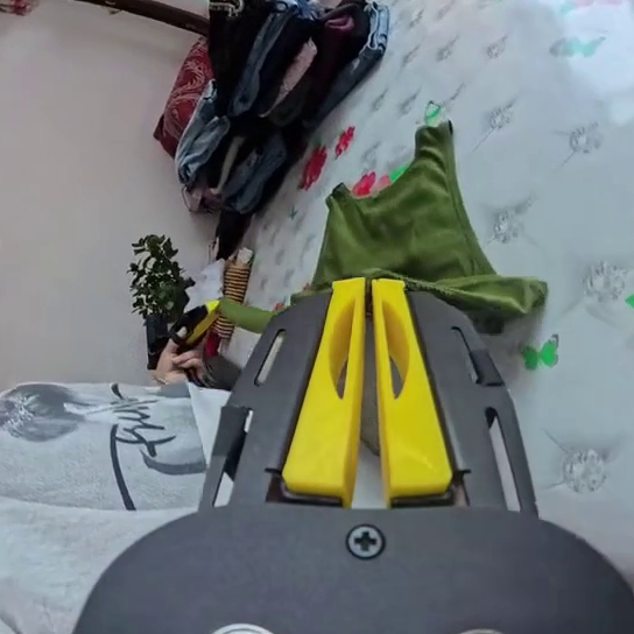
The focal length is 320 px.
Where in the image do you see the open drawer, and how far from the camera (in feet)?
not in view
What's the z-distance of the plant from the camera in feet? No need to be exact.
about 4 feet
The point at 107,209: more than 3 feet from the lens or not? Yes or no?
yes
